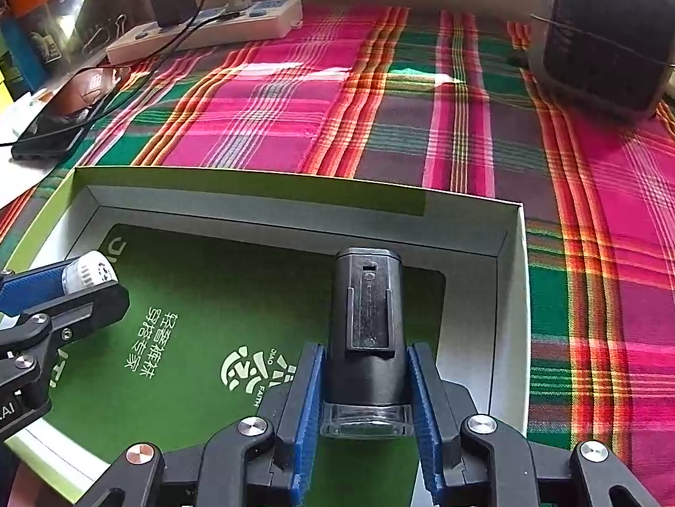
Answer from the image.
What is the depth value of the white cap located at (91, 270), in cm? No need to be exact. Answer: 14 cm
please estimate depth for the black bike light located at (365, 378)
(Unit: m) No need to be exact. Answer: 0.11 m
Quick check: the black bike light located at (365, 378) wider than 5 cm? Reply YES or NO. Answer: NO
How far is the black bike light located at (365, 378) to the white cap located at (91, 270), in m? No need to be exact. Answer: 0.13 m
